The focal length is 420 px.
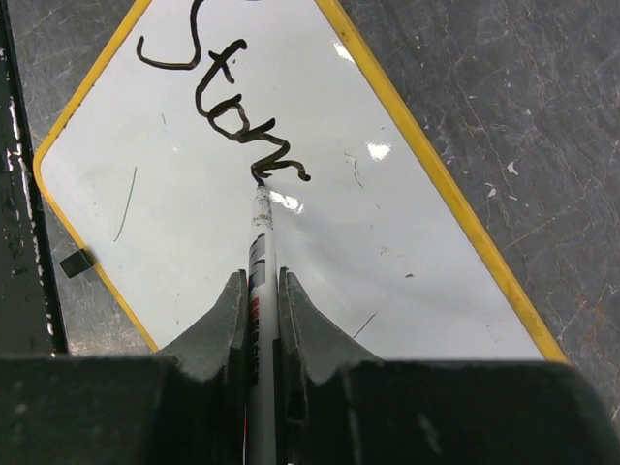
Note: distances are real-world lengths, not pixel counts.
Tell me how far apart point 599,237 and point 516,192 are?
7.9cm

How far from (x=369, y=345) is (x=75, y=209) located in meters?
0.191

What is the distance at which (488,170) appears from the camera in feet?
1.105

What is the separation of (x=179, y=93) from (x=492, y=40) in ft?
0.869

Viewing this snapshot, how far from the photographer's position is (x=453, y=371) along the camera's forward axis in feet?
0.114

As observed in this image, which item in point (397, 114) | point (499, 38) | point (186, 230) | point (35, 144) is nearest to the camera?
point (397, 114)

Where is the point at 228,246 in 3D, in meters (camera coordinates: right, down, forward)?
(-0.043, 0.007, 0.214)

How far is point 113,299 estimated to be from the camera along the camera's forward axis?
0.284 m

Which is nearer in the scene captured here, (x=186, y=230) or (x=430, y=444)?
(x=430, y=444)

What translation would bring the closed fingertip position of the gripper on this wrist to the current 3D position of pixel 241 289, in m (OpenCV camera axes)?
(-0.004, -0.001, -0.028)

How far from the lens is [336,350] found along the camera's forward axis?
8.1 cm

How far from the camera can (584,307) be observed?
35.2 centimetres

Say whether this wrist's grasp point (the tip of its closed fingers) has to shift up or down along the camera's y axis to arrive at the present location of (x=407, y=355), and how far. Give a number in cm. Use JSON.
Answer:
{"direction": "down", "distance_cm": 4.0}

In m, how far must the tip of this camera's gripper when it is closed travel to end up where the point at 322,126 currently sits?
0.066

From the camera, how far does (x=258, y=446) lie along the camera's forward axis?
87mm

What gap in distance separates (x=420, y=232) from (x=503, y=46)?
244 millimetres

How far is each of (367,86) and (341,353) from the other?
0.351ft

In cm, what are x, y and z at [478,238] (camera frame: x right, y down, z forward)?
(6.3, 0.2, 16.3)

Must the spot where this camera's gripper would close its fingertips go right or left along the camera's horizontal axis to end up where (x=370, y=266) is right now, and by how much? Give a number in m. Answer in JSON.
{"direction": "right", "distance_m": 0.042}

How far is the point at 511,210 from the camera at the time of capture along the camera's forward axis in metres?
0.340

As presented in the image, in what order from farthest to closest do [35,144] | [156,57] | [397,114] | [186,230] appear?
[35,144], [186,230], [156,57], [397,114]

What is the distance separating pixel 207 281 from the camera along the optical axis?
230 millimetres

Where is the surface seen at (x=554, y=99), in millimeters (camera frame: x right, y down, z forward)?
(191, -105, 347)

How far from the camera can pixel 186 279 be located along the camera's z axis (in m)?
0.235

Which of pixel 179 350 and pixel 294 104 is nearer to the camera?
pixel 179 350

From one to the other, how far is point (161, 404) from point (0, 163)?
0.313 m

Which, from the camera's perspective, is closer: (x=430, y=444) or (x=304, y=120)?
(x=430, y=444)
